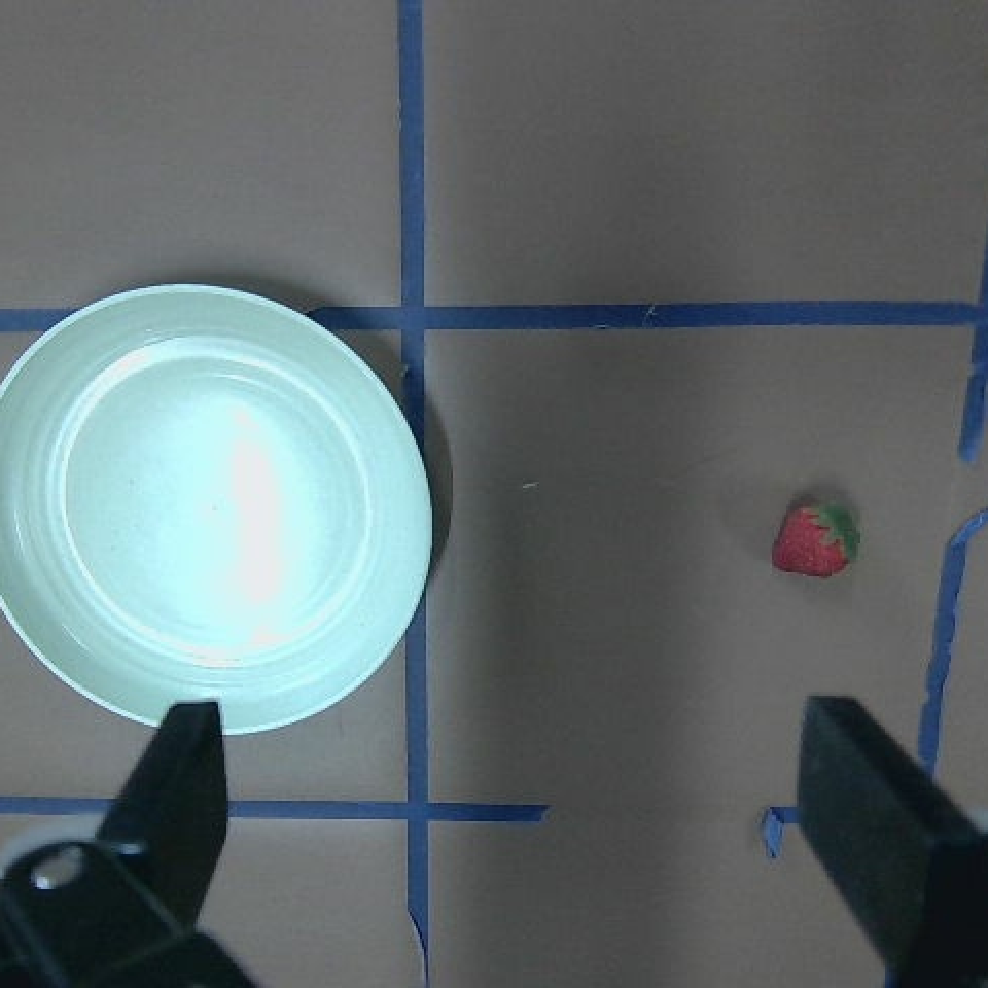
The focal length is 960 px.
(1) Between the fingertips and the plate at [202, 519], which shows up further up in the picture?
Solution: the plate at [202, 519]
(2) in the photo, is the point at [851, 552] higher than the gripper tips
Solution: yes
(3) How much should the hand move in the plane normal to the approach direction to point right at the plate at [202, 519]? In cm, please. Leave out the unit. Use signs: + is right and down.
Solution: [-12.3, 2.9]
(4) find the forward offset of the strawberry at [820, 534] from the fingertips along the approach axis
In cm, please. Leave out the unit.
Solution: 23.6
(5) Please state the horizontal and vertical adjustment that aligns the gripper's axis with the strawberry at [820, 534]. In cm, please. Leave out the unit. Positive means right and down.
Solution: [13.8, 2.7]
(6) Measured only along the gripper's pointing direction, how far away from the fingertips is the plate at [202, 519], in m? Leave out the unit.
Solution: 0.264
